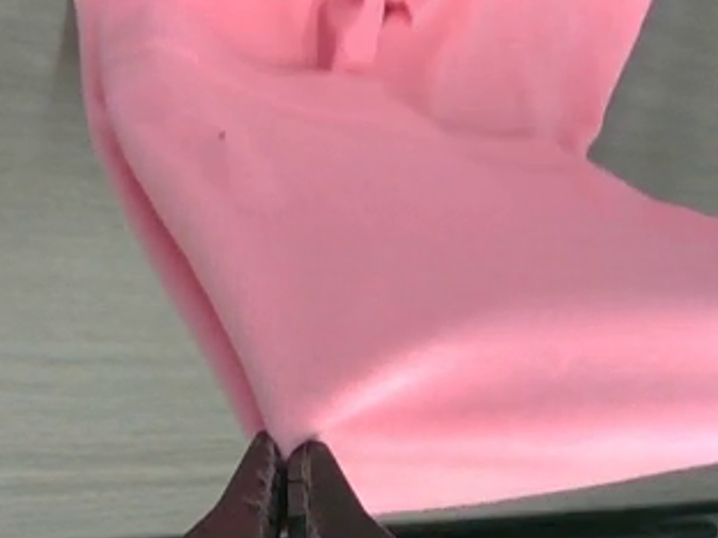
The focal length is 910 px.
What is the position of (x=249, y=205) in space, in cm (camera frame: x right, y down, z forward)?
(-2.4, -1.4, 20.0)

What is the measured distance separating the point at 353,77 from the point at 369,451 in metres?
0.183

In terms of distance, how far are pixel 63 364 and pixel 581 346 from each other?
0.633ft

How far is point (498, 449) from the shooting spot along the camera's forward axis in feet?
0.562

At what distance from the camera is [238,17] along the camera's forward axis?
29.2 centimetres

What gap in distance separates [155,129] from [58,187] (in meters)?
0.078

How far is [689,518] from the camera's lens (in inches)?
19.27

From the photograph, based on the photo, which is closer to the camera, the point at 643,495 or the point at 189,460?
the point at 189,460

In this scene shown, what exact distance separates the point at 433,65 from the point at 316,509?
240 mm

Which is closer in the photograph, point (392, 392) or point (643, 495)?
point (392, 392)

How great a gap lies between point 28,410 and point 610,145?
0.253 m

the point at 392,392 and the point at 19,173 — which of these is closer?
the point at 392,392

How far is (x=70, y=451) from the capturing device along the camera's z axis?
0.316 m

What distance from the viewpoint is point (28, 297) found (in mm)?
295

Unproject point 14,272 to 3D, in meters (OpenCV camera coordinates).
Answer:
(-0.112, 0.001, 0.290)

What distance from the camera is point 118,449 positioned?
32.4 cm

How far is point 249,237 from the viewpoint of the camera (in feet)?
0.616

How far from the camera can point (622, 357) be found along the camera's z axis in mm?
186

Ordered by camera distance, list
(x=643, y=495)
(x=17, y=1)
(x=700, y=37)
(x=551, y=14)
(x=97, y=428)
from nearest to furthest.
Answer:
(x=17, y=1) → (x=97, y=428) → (x=551, y=14) → (x=700, y=37) → (x=643, y=495)

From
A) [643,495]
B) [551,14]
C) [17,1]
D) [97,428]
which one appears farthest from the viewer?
[643,495]

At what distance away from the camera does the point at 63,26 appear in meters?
0.277

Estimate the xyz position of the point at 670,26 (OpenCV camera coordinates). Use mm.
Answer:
(126, -97, 381)

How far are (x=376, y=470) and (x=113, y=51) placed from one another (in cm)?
15.7
